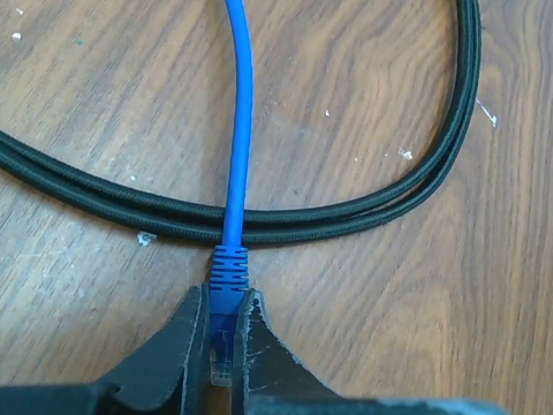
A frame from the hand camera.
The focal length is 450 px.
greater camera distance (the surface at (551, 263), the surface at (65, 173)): the surface at (551, 263)
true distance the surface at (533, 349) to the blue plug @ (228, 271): 156 millimeters
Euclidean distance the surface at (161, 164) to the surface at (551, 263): 196 millimeters
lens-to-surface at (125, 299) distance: 142 millimeters
